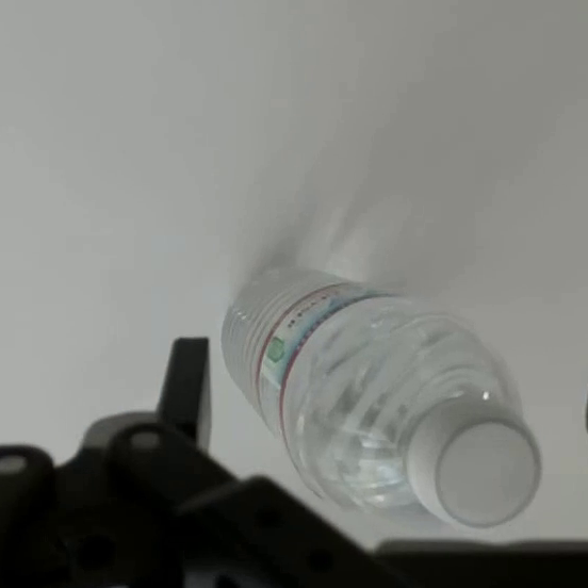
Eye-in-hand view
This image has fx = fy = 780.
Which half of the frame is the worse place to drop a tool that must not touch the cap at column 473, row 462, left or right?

Right

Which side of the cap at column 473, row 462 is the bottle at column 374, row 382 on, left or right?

Left

